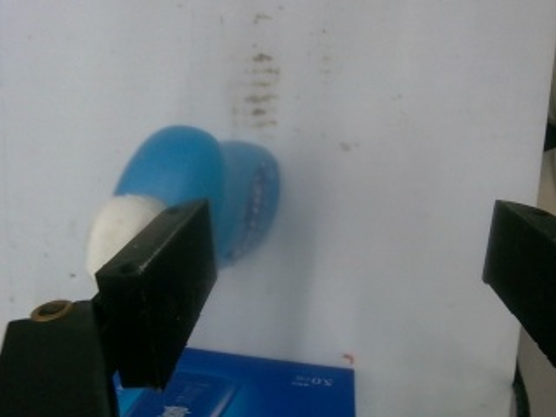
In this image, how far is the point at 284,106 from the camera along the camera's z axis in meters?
0.323

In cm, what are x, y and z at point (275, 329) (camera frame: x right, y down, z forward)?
(-0.2, 10.9, 34.2)

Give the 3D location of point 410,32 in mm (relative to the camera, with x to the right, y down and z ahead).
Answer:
(109, -145, 299)

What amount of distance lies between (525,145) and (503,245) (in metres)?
0.257

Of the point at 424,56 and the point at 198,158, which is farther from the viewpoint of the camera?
the point at 424,56

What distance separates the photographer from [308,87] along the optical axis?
31.8 cm

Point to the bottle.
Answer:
[197,191]

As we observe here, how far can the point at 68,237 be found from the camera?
37.1cm

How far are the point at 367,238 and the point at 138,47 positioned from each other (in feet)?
0.855

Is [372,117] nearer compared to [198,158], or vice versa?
[198,158]

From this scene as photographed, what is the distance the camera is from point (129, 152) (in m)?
0.352

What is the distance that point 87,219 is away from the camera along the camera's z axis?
0.366 metres

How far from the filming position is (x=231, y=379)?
0.312 m

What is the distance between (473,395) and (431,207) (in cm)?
17.1

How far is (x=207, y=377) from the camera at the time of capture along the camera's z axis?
1.026ft

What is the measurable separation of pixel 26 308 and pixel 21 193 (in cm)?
11.1

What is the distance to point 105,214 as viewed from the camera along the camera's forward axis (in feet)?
0.490

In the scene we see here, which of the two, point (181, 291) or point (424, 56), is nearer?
point (181, 291)
